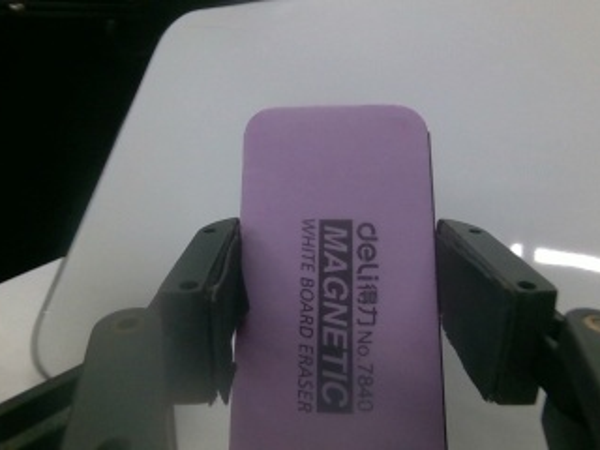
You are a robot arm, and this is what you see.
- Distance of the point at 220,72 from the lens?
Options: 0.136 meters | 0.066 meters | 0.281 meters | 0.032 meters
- 0.281 meters
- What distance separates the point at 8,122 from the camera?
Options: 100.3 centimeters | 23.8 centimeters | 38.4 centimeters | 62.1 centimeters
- 100.3 centimeters
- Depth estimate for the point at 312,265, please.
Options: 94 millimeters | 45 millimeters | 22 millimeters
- 94 millimeters
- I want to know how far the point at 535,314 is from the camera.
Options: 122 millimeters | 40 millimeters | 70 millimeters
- 70 millimeters
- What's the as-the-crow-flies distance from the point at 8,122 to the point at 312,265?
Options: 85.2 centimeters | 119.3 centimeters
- 119.3 centimeters
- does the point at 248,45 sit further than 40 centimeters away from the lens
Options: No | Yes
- No
